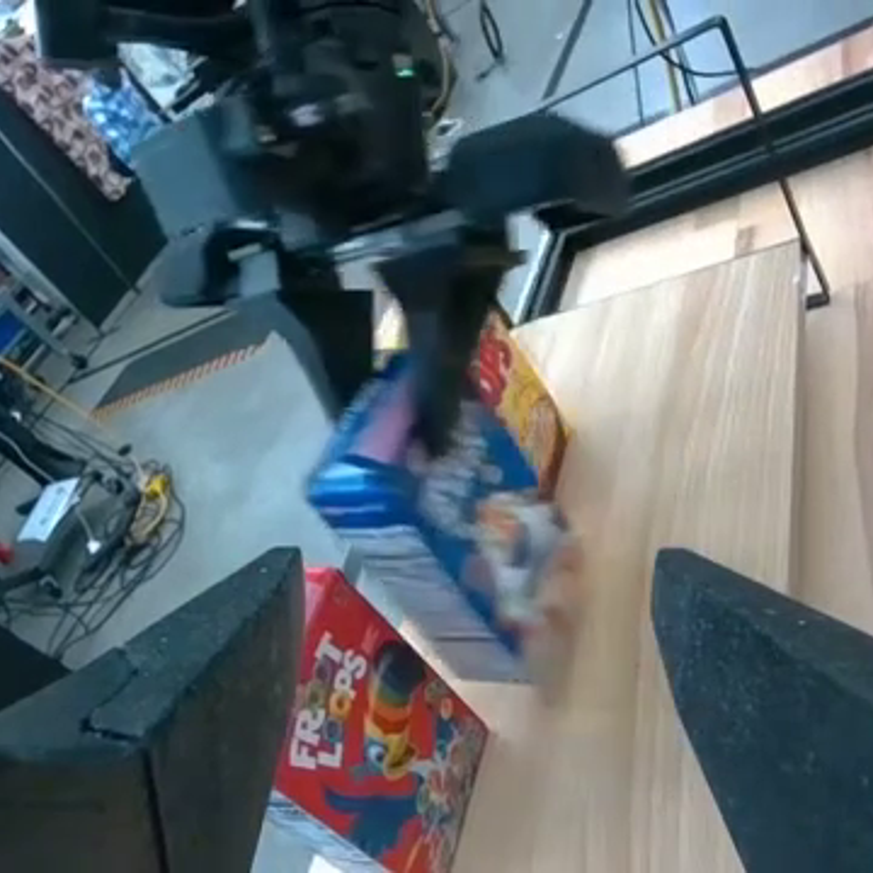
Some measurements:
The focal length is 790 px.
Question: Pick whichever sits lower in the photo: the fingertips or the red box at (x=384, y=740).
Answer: The red box at (x=384, y=740).

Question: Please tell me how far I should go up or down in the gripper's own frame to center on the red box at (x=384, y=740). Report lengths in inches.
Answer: Down 5.7 inches.

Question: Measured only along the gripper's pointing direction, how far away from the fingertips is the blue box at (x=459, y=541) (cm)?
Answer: Approximately 16.3 centimeters.

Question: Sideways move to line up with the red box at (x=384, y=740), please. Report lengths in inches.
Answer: Left 0.8 inches.

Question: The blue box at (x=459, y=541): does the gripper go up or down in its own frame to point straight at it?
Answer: Down.

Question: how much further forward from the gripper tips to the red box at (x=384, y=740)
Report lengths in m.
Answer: Approximately 0.135 meters.

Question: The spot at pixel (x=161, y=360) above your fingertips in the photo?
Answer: Yes.

